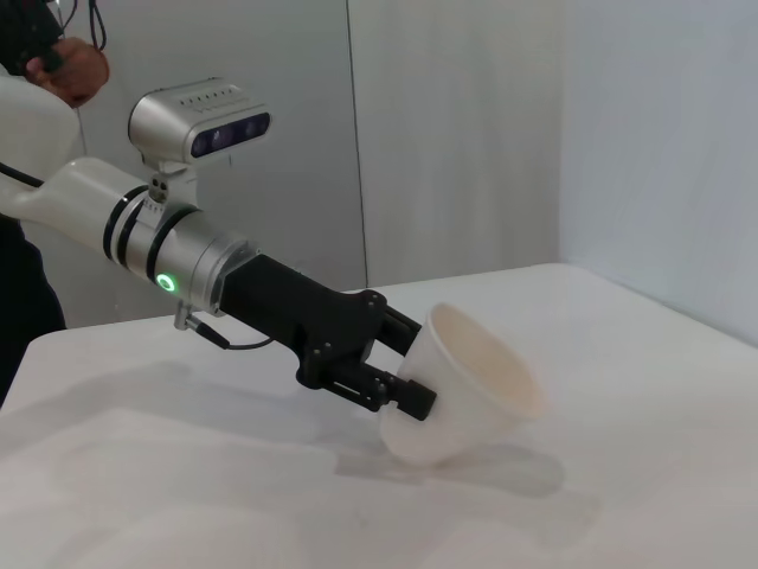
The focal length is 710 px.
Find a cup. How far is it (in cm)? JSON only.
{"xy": [467, 390], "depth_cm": 38.5}
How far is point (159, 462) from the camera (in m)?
0.461
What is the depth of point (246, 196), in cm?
172.4
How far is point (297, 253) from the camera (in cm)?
180.5
